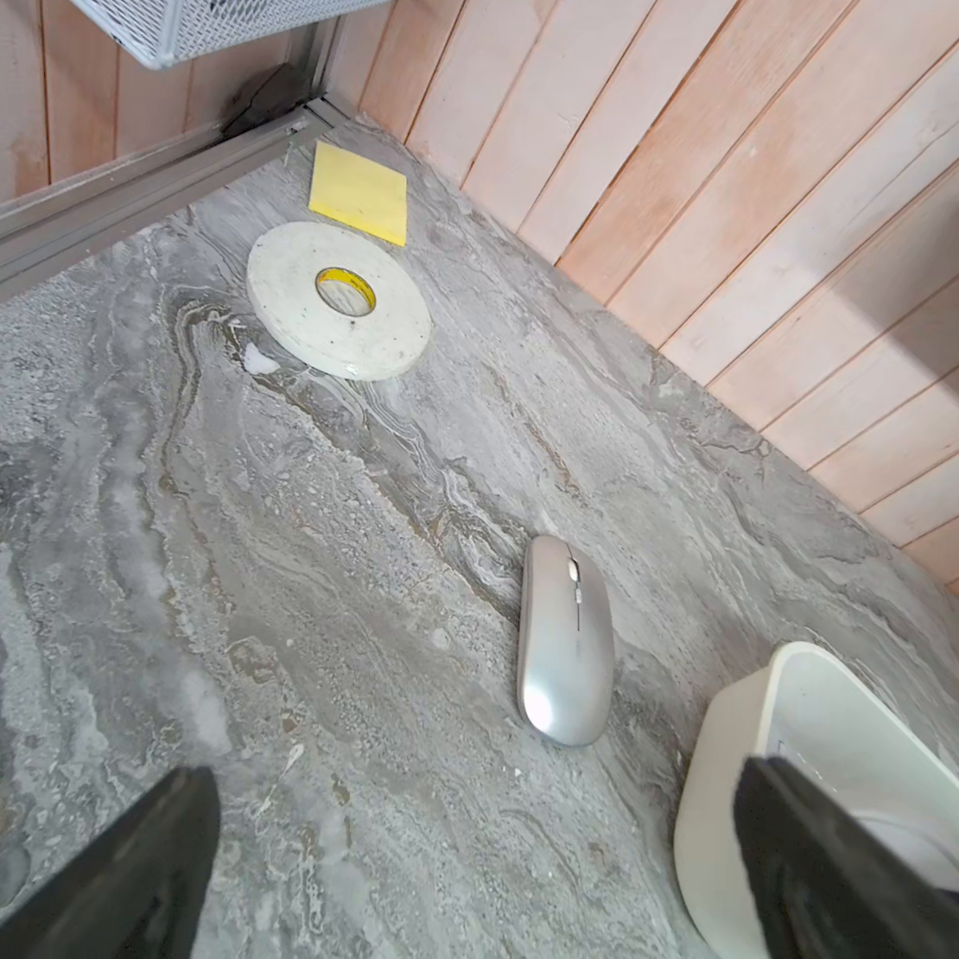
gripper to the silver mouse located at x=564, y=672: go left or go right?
right
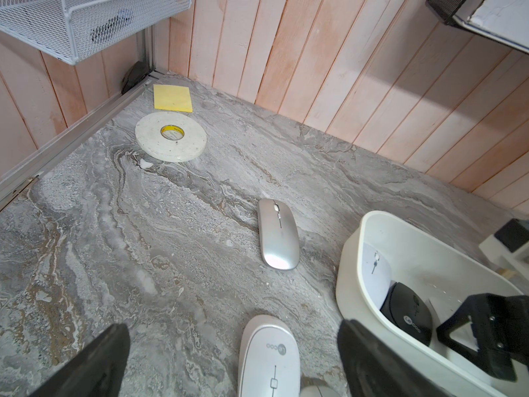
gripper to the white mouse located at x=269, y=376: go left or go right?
right
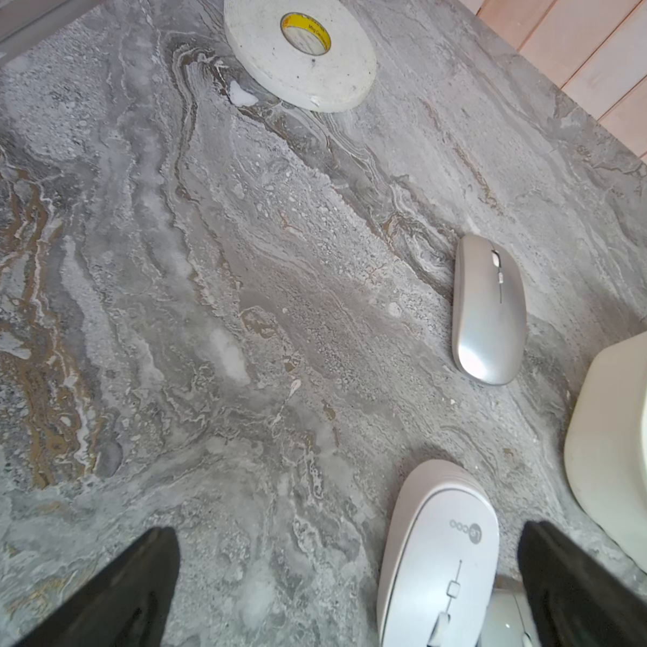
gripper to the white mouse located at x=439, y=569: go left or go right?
right
